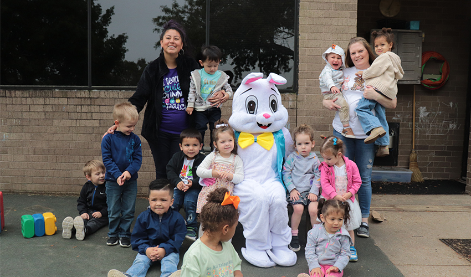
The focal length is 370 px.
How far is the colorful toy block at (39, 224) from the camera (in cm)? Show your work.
Endpoints: (37, 213), (40, 236)
Physical span ≈ 26.0 cm
Span in pixels = √((40 - 37)² + (236 - 213)²) = 23 px
Distance = focal length · physical span / span in pixels = 370 · 26.0 / 23 = 418.3 cm
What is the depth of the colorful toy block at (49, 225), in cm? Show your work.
Endpoints: (48, 212), (52, 235)
Physical span ≈ 26.0 cm
Span in pixels = √((52 - 48)² + (235 - 212)²) = 23 px
Distance = focal length · physical span / span in pixels = 370 · 26.0 / 23 = 418.3 cm
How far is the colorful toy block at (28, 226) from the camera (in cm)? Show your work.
Endpoints: (27, 214), (28, 238)
Physical span ≈ 26.1 cm
Span in pixels = √((28 - 27)² + (238 - 214)²) = 24 px
Distance = focal length · physical span / span in pixels = 370 · 26.1 / 24 = 402.4 cm
